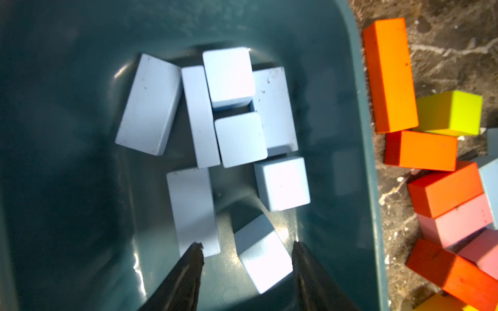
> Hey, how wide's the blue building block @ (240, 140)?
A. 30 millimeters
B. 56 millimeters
A.
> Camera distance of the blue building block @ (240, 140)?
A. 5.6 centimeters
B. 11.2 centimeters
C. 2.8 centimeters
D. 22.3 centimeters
B.
